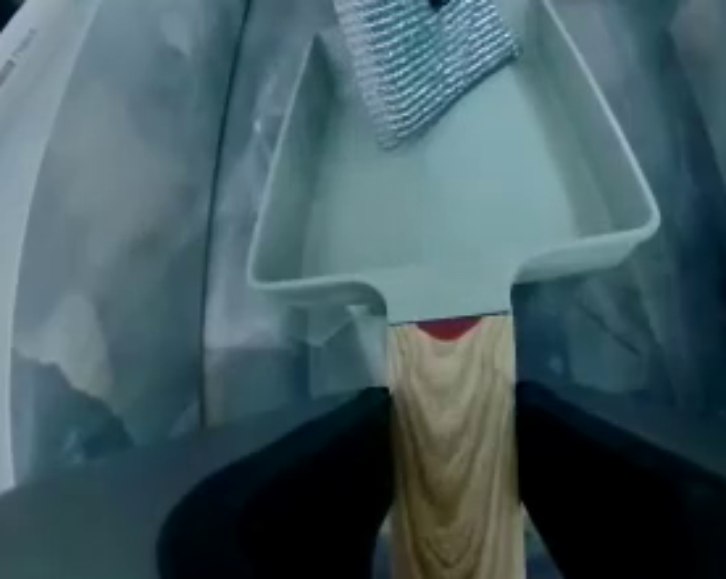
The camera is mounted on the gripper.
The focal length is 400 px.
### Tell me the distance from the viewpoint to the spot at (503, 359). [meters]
It's roughly 0.113 meters from the lens.

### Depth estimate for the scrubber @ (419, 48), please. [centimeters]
Looks like 17.4 centimeters.

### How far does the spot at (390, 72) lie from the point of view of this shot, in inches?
That's 6.7 inches.

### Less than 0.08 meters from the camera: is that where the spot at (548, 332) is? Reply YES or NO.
NO

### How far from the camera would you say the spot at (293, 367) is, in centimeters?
24.8 centimeters from the camera.

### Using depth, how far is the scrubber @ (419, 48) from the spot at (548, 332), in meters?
I'd say 0.167 meters.

